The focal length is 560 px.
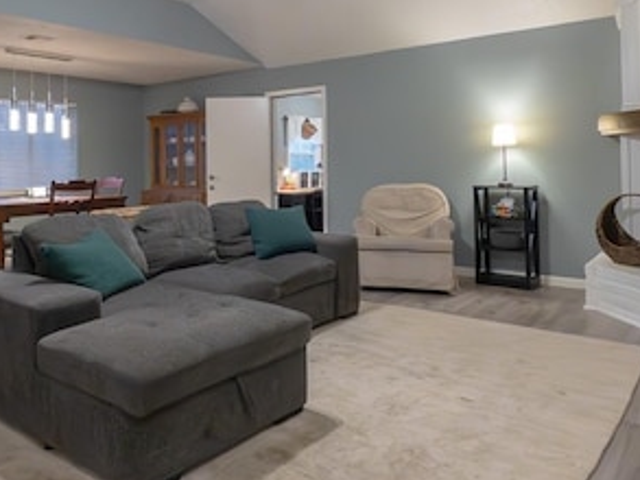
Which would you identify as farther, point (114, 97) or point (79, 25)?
point (114, 97)

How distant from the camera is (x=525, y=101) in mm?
5076

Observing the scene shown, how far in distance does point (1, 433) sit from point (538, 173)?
14.8 ft

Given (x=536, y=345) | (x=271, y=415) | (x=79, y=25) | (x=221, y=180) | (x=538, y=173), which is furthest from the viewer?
(x=221, y=180)

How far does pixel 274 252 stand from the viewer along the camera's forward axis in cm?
386

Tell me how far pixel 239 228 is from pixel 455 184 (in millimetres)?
2524

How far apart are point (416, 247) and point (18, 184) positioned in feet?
16.2

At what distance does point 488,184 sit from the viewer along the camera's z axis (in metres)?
5.41

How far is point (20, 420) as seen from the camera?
229 cm

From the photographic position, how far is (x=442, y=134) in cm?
556

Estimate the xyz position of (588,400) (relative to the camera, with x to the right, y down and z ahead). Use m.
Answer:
(1.20, 0.69, 2.81)

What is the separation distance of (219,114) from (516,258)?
11.9 ft

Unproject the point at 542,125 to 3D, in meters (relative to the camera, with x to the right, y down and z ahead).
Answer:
(1.94, -1.07, 5.04)

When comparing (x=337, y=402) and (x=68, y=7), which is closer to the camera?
(x=337, y=402)

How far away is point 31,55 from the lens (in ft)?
17.5

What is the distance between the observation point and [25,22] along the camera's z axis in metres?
4.06

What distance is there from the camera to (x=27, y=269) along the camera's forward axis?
2.78 m

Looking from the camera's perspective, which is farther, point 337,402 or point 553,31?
point 553,31

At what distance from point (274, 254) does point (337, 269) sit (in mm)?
449

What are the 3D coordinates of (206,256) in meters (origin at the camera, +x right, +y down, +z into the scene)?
(-0.76, 0.07, 3.61)

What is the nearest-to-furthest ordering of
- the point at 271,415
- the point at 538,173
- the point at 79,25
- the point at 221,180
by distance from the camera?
the point at 271,415 < the point at 79,25 < the point at 538,173 < the point at 221,180

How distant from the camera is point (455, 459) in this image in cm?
229

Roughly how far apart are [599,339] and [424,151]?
101 inches
